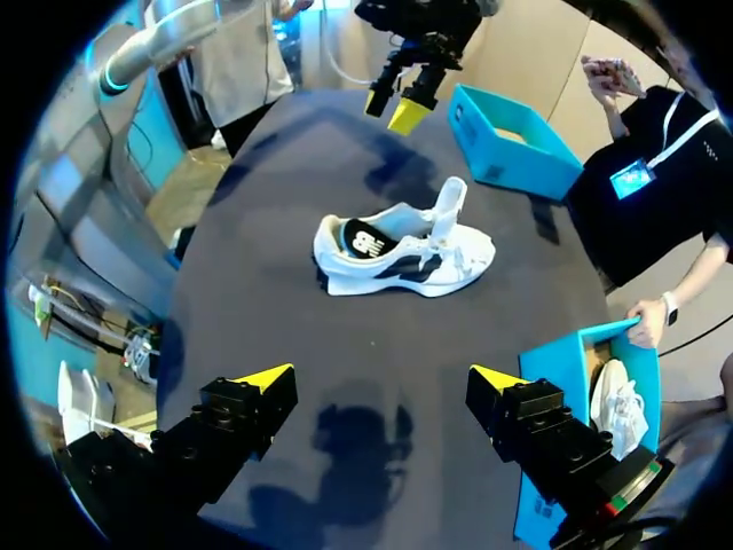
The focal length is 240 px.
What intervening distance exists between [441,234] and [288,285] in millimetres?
249

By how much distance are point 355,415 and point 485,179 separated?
563 millimetres

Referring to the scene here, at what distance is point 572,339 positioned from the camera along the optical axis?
0.228m

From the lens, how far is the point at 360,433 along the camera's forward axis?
284mm

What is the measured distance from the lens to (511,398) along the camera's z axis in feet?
0.216

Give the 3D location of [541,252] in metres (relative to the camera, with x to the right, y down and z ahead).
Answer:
(0.350, -0.064, 0.447)

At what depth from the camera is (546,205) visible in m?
0.524

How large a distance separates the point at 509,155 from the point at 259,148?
2.116ft

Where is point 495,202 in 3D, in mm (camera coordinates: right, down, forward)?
(263, -185, 498)

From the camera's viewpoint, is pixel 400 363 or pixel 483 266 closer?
pixel 400 363

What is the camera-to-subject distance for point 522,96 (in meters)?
1.394

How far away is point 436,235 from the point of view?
0.298m

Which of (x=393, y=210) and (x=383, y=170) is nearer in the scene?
(x=393, y=210)

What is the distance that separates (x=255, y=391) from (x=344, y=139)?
0.651m

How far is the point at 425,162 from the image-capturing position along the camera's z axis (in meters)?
0.536

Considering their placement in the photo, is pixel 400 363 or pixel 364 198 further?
pixel 364 198

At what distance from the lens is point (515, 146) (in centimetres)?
41.1

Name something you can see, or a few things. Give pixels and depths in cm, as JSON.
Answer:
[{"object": "shoe", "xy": [400, 245], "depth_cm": 29.1}]
